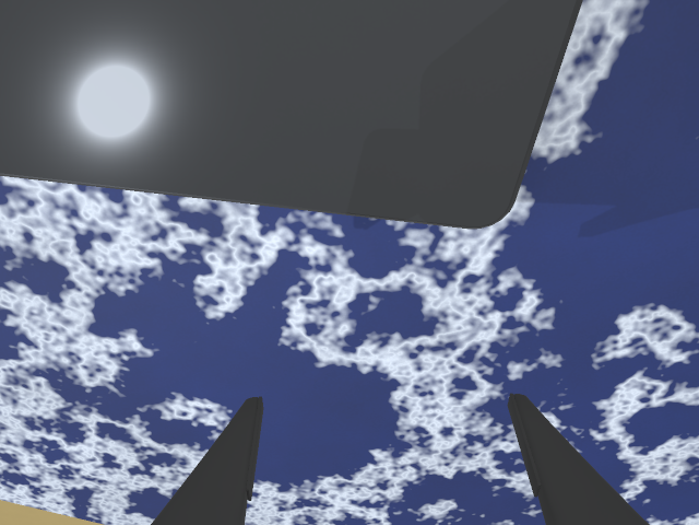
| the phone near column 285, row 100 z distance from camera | 14.2 cm. |
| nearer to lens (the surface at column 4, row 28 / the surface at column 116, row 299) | The surface at column 4, row 28. |
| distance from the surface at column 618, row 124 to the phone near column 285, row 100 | 8.4 cm. |
